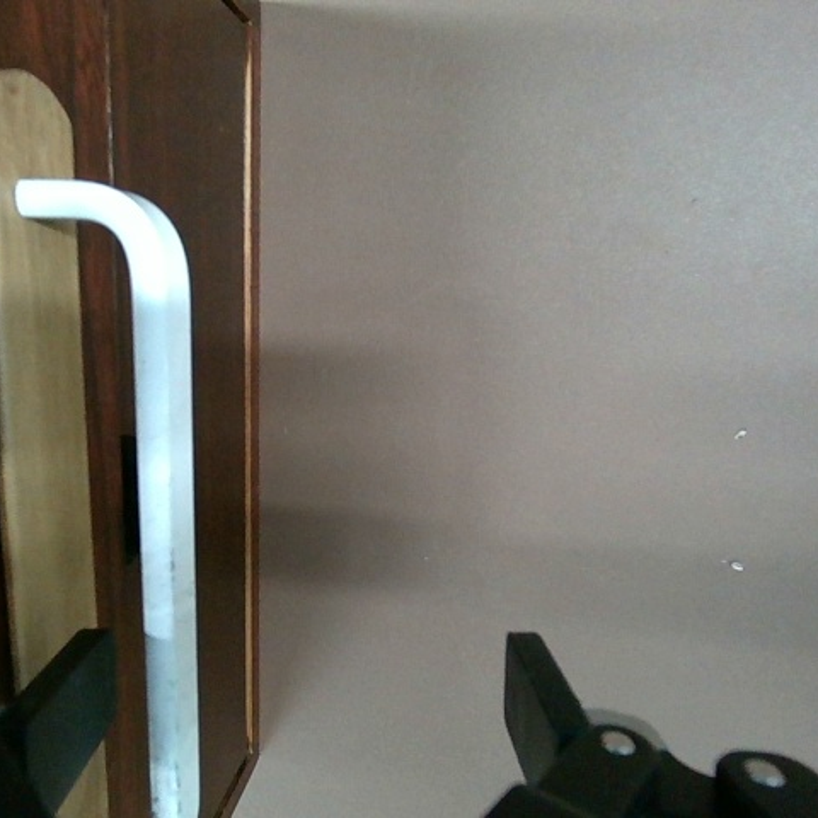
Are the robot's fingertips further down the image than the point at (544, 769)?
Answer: No.
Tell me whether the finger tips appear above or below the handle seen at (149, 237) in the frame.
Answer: In the frame, the finger tips are below the handle seen at (149, 237).
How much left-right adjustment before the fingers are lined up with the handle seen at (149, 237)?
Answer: To be in line with the handle seen at (149, 237), the fingertips should slide 1.2 in left.
